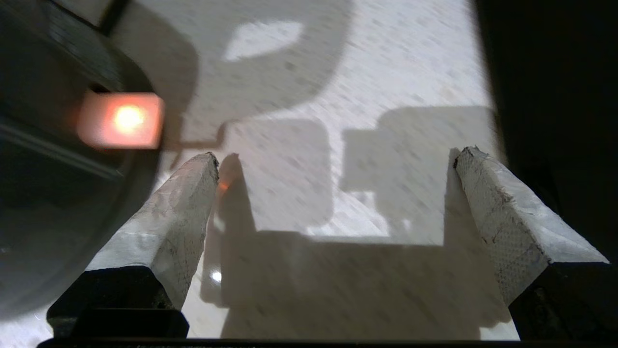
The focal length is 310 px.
Of the point at (144, 185) and the point at (162, 269), the more distant from the viewpoint is the point at (144, 185).
The camera sees the point at (391, 265) at a depth of 5 inches.
The vector from the point at (391, 265) to the point at (291, 194) has a length of 2 inches.
In camera coordinates, the point at (582, 21) has a depth of 5 inches.
The depth at the point at (342, 152) is 5 inches.
The z-distance from the camera to the point at (291, 194) is 5 inches.
The distance from the camera to the point at (272, 161) is 5 inches.
The Euclidean distance from the point at (582, 21) to the point at (162, 269) measures 7 inches.
